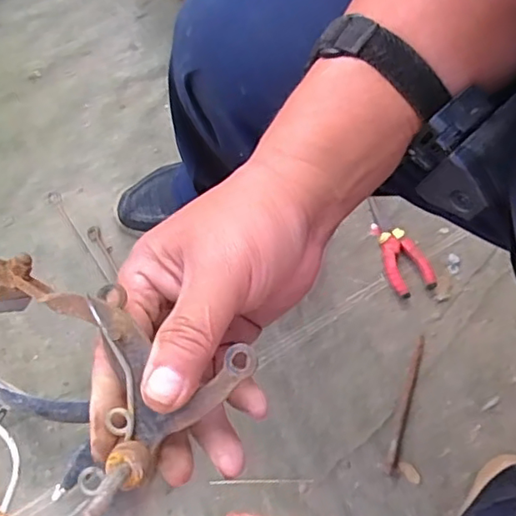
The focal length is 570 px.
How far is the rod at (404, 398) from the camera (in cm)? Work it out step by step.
Edges: (420, 336), (390, 477)
Real span ≈ 17.8 cm
Apparent span = sqrt((420 - 390)^2 + (477 - 336)^2) = 144 px
Distance from the camera = focal length * real span / apparent span = 570 * 17.8 / 144 = 70.5 cm
